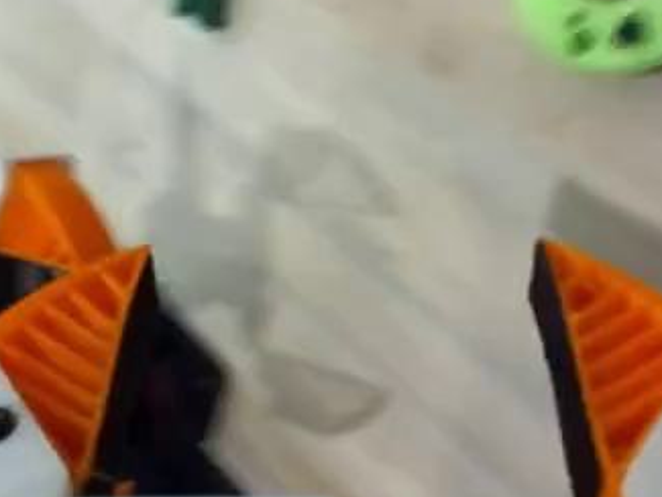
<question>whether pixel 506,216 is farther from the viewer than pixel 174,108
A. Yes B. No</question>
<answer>B.</answer>
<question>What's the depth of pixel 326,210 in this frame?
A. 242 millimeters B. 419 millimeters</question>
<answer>B.</answer>
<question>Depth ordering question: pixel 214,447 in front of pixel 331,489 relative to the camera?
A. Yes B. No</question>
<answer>B.</answer>
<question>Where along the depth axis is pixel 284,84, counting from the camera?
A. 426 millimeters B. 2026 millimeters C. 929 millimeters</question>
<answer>A.</answer>
